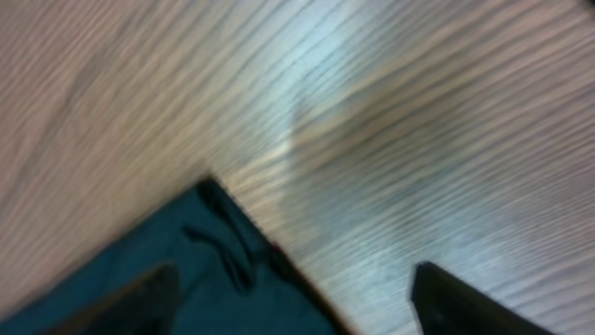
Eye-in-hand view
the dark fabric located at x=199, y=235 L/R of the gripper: left
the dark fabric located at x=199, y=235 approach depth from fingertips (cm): 11.6
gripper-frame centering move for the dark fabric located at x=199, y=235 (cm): left 7.4 and down 7.4
